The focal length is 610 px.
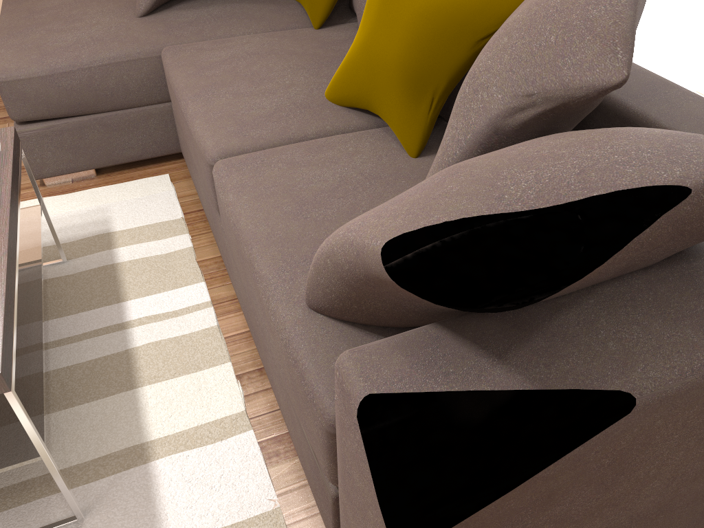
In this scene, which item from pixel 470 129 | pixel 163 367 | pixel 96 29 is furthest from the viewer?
pixel 96 29

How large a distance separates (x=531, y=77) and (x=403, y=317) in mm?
543

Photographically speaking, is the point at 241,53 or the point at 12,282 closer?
the point at 12,282

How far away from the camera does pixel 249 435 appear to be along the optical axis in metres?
1.70

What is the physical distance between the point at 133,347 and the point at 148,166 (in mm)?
1181

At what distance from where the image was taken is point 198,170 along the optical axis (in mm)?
2136

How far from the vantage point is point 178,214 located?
254cm

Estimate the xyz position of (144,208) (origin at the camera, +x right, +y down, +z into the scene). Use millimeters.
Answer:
(-878, -234, 2574)

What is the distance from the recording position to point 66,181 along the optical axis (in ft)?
9.03

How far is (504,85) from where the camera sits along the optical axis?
126 cm

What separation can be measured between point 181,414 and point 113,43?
64.0 inches

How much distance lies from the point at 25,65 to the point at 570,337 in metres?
2.37

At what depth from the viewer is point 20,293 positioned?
5.80 ft

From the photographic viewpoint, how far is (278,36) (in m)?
2.56

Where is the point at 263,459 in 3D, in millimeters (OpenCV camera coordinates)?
(-238, 526, 1640)

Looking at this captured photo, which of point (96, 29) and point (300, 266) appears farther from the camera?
point (96, 29)

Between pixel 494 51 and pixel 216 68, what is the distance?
50.3 inches

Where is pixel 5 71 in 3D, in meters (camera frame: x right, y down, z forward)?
(-1.35, -0.75, 2.39)

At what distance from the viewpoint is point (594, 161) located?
3.08 ft

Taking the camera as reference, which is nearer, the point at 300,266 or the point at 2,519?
the point at 300,266

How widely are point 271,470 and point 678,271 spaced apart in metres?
1.10

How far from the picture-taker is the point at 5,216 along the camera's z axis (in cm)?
156

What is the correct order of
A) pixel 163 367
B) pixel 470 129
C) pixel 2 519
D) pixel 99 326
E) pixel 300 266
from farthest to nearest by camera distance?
pixel 99 326 > pixel 163 367 > pixel 2 519 > pixel 300 266 > pixel 470 129
